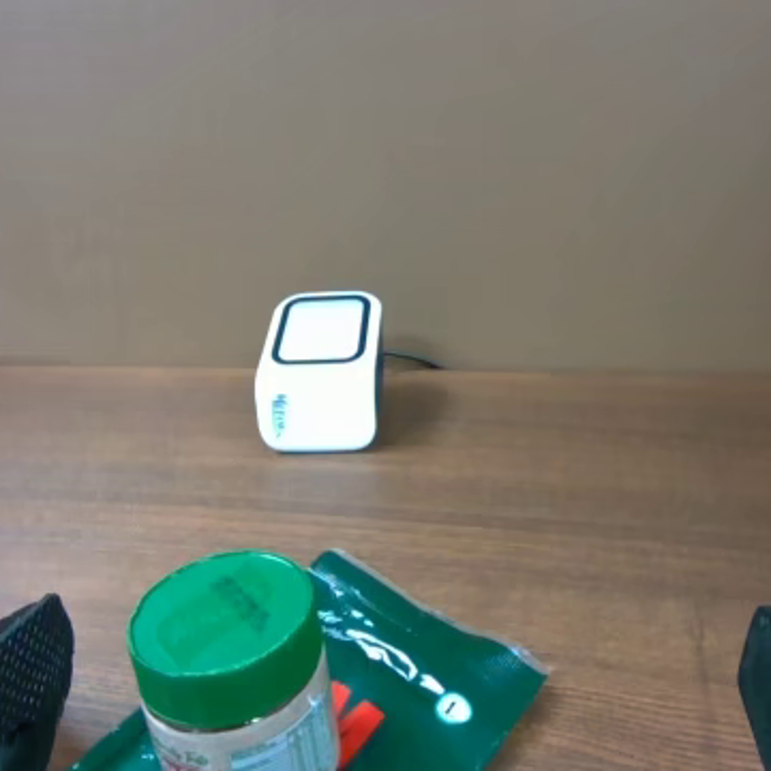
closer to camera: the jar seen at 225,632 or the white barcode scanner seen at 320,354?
The jar, I think.

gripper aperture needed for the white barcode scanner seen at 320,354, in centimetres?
Maybe 9.1 centimetres.

